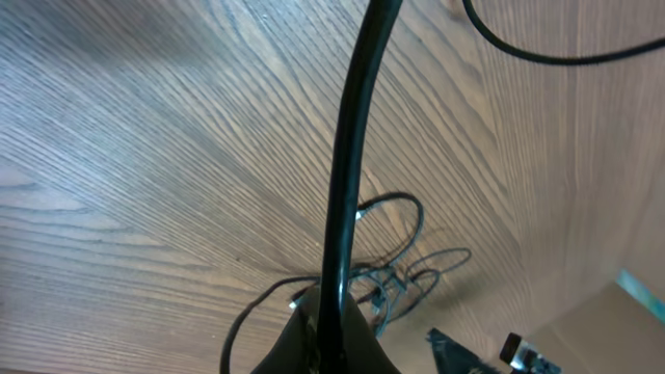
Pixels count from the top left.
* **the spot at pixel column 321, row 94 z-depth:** 23.3 cm
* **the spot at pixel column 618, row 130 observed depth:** 41.3 cm
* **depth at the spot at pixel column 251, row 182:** 25.8 cm
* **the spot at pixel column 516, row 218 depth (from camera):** 45.9 cm
